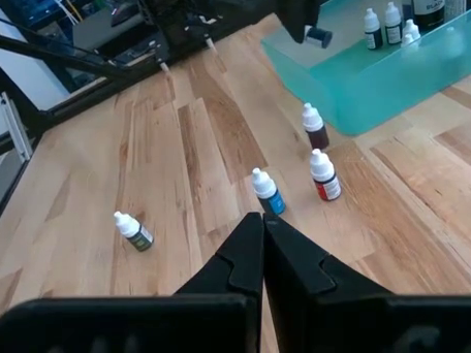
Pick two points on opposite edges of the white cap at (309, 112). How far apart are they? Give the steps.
Physical size ≈ 2.6 cm
Edge pixels: (306, 103), (315, 130)
Apparent size = √((315 − 306)² + (130 − 103)²) = 28 px
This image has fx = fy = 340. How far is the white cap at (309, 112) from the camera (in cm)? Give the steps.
Distance from the camera = focal length × physical size / apparent size = 340 × 2.6 / 28 = 31.6 cm
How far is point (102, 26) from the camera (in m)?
1.028
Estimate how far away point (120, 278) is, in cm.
31.5
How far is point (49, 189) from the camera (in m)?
0.517
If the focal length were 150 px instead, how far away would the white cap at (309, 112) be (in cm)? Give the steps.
Distance from the camera = focal length × physical size / apparent size = 150 × 2.6 / 28 = 13.9 cm
